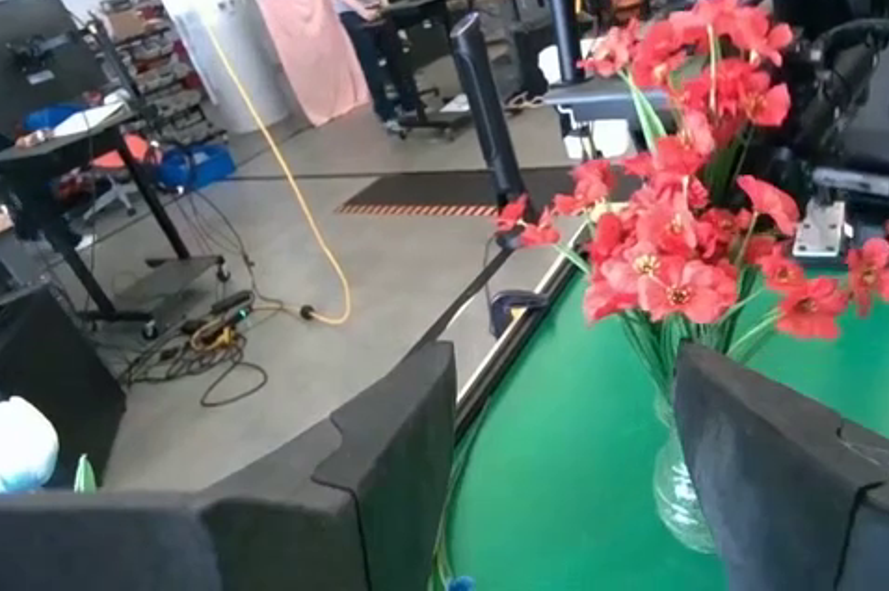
Give me the side offset to the white tulip at (8, 439), measured from the fingertips. Round it. -> 25 cm to the left
Tell me the along-axis distance from the gripper's tips to the white tulip at (8, 439). Round it. -> 14 cm
